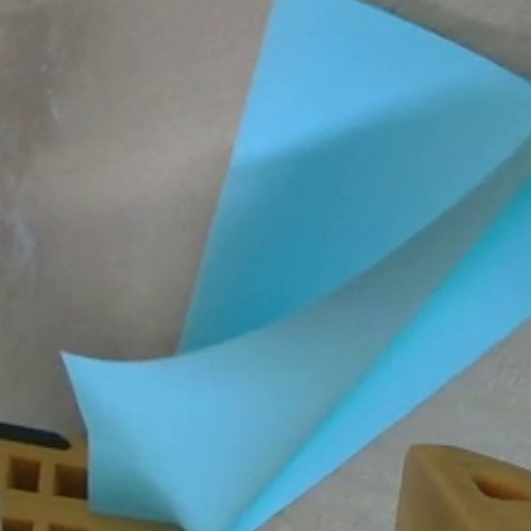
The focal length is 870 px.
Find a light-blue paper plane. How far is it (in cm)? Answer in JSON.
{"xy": [415, 196], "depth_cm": 15.1}
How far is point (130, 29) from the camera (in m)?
0.209
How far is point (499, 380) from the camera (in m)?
0.144
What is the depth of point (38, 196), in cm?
24.7
